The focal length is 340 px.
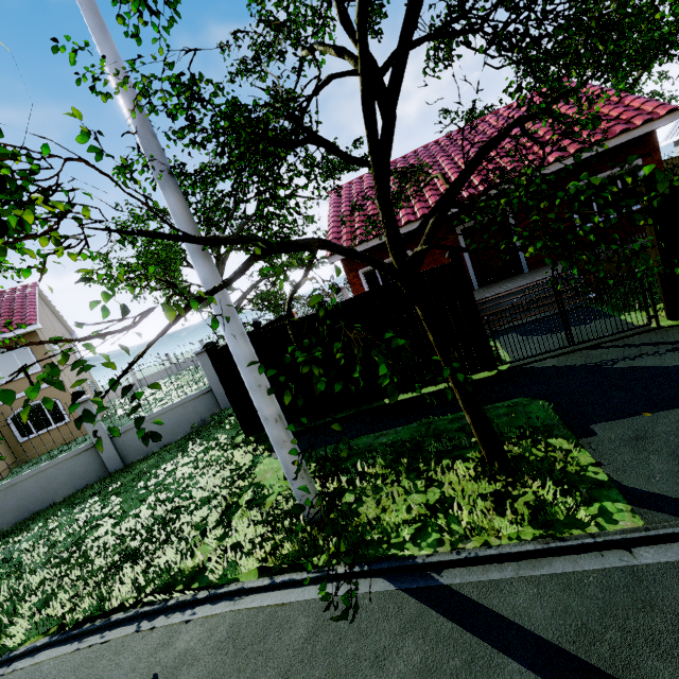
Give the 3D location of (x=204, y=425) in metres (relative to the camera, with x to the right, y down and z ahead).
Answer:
(-4.72, 3.01, 11.84)

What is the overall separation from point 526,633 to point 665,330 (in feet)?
19.7

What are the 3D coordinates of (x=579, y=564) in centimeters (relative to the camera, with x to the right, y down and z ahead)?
(211, 198, 298)

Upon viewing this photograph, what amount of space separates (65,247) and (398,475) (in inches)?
185

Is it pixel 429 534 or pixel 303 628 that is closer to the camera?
pixel 303 628

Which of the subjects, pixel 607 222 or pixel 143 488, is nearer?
pixel 607 222

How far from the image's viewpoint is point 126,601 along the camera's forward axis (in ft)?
15.8

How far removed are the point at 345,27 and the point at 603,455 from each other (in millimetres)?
5489

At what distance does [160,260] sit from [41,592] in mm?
19126

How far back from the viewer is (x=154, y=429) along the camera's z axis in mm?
11172

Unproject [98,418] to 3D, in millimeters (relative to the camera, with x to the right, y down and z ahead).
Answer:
(-7354, 2408, 10344)

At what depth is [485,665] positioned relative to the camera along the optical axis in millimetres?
2535

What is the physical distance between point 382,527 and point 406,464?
1173 mm

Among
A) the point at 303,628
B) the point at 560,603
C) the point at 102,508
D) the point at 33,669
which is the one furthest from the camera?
the point at 102,508

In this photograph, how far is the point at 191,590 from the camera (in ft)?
14.8

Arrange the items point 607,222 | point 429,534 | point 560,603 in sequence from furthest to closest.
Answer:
point 429,534 > point 560,603 > point 607,222

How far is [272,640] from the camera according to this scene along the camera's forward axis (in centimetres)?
338

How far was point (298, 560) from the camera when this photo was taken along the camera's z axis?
4.26 metres

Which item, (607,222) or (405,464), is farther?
(405,464)

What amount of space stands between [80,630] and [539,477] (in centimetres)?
621

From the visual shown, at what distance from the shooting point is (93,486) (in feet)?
32.6

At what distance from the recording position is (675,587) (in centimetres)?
257

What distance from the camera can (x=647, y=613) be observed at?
2475mm
